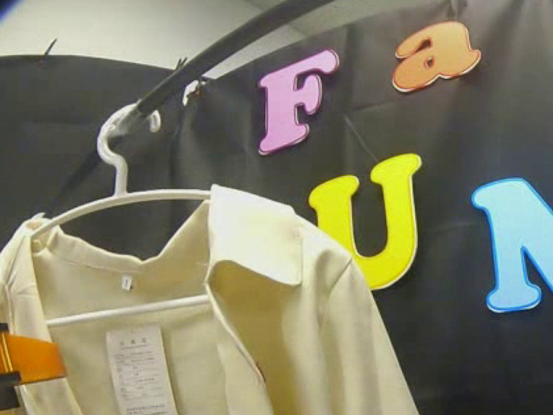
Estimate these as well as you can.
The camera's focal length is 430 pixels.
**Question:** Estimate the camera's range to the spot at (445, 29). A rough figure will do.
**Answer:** 0.97 m

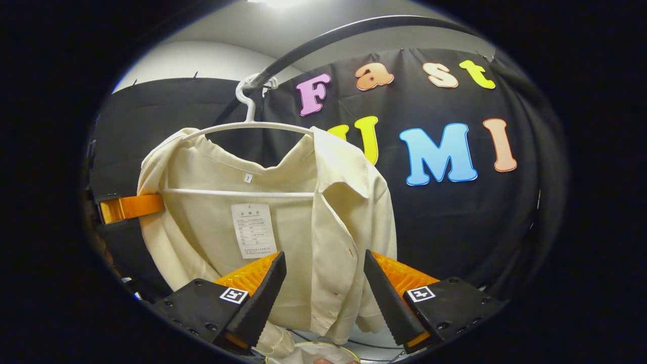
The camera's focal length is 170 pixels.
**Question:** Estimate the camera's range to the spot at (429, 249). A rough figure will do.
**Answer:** 0.62 m

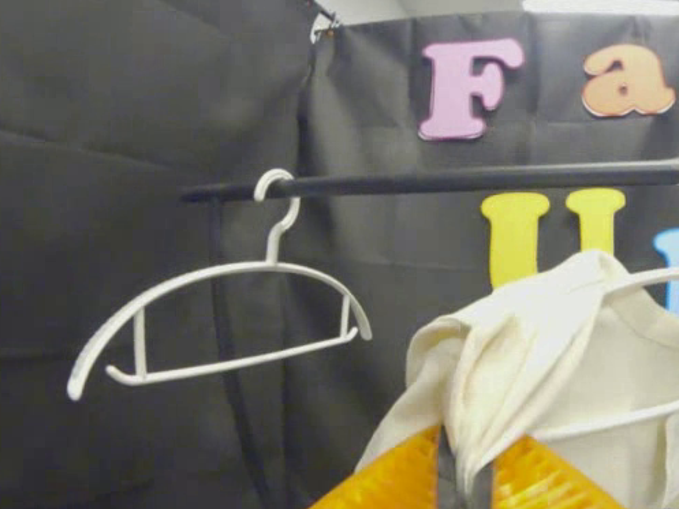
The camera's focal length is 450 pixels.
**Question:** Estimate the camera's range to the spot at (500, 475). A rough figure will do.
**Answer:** 0.10 m

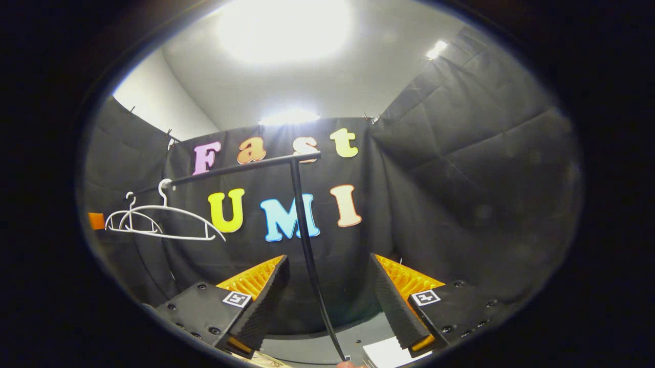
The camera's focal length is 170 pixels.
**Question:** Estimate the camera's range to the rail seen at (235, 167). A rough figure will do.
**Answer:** 0.31 m

